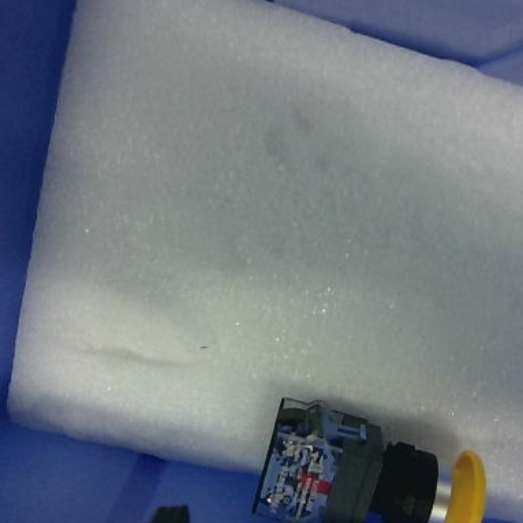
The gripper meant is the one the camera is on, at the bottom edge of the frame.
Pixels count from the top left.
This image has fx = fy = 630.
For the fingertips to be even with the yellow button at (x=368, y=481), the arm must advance 5.4 cm.
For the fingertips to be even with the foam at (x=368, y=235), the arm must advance 7.6 cm.
